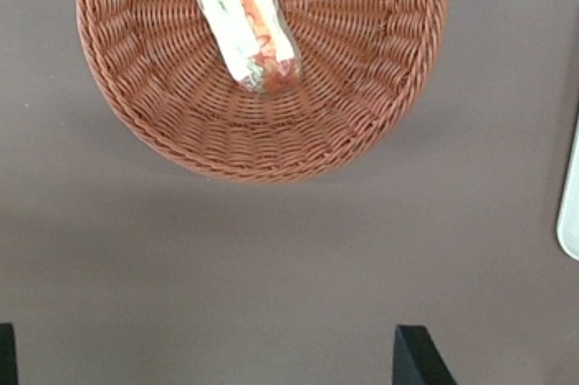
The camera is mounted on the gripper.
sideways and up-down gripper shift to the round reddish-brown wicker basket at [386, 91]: Right 0.122m, then up 0.021m.
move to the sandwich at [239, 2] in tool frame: Right 0.000m, then up 0.092m, then forward 0.323m.
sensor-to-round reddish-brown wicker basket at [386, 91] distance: 0.537m.
